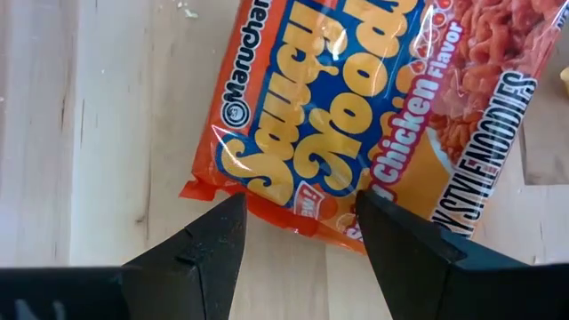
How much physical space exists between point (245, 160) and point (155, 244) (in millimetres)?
69

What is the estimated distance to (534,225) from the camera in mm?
114

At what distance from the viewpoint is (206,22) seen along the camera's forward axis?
13.6cm

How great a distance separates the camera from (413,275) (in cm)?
7.2

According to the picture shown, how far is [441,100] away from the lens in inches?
3.60

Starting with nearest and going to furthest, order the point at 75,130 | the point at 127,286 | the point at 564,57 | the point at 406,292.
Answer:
the point at 127,286
the point at 406,292
the point at 564,57
the point at 75,130

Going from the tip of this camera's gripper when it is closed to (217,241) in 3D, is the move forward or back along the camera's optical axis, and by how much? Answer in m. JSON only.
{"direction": "back", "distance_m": 0.038}

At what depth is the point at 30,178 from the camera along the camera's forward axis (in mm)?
143

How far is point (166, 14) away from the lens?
0.139 m

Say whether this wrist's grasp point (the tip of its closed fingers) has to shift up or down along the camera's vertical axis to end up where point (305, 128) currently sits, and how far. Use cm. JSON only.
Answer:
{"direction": "up", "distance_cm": 2.9}

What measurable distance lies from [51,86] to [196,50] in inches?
3.06

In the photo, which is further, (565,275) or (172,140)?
(172,140)

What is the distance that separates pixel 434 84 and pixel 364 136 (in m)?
0.027

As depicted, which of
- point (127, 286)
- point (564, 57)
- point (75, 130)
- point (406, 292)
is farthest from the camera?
point (75, 130)

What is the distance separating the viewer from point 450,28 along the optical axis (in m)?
0.090

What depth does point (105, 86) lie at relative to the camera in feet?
0.463

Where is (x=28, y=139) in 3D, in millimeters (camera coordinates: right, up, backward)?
(-127, 10, -145)

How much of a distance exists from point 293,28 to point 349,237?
7.4 centimetres

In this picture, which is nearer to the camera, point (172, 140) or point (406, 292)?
point (406, 292)

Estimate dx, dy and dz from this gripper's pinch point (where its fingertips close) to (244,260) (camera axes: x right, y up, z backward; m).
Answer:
(-0.026, -0.026, -0.019)

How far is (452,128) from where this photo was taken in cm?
9.1

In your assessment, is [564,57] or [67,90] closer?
[564,57]

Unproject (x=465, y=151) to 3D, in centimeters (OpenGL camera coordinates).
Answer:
(5.8, 0.2, -9.1)

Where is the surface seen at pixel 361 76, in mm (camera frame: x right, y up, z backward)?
(26, 27, -94)

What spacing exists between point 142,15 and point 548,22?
6.32 inches

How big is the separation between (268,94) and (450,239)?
0.068m

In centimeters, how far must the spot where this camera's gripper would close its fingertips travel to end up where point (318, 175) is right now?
1.6
